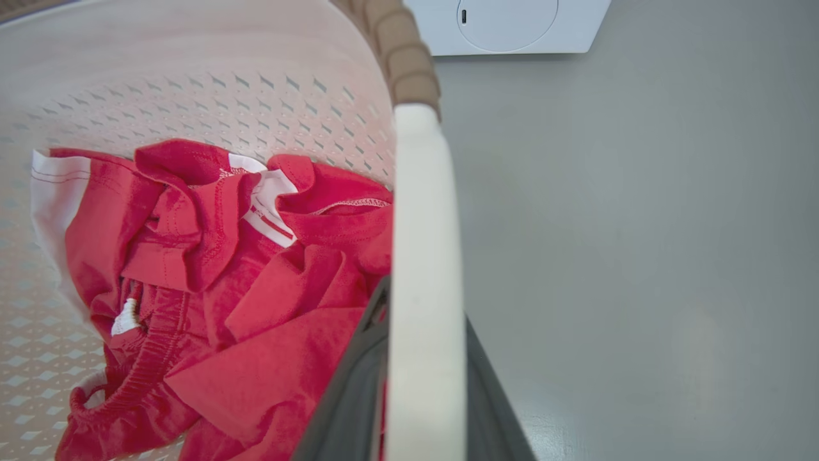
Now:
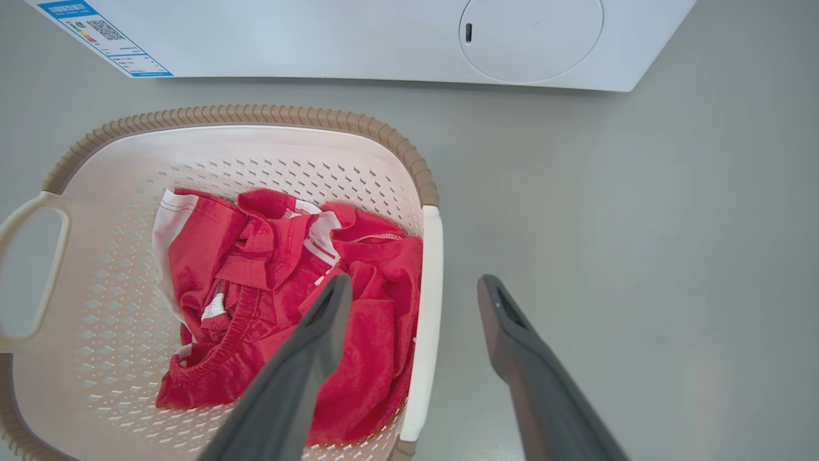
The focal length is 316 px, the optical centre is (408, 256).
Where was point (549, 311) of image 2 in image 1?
[626, 316]
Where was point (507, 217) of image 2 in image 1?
[555, 164]
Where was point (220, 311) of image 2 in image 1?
[131, 325]
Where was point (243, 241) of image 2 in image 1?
[155, 220]
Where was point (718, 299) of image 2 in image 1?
out of view
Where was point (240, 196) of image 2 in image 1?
[139, 153]
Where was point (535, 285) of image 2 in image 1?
[603, 275]
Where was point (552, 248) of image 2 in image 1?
[631, 214]
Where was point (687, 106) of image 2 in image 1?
out of view
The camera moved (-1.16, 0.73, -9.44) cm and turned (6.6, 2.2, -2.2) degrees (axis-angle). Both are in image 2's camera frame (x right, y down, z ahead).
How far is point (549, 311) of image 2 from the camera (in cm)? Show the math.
Match in image 1: (626, 316)
Lens distortion: small
With the camera's turn undone = (626, 316) rotated by (-6.6, -2.2, 2.2) degrees = (612, 361)
Parallax in x = 612 - 549 = 63 px
Pixels from centre = 612 - 408 = 204 px
Depth = (focal length * move right - pixels from centre * move ahead) / parallax = (316 * (-1.16) - 204 * (-9.44)) / 63 = (-366.56 - (-1925.76)) / 63 = 1559.2 / 63 = 24.7 cm
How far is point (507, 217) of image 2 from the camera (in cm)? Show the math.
Match in image 1: (555, 164)
Lens distortion: small
With the camera's turn undone = (555, 164) rotated by (-6.6, -2.2, 2.2) degrees = (540, 209)
Parallax in x = 540 - 507 = 33 px
Pixels from centre = 540 - 408 = 132 px
Depth = (focal length * move right - pixels from centre * move ahead) / parallax = (316 * (-1.16) - 132 * (-9.44)) / 33 = (-366.56 - (-1246.08)) / 33 = 879.52 / 33 = 26.7 cm
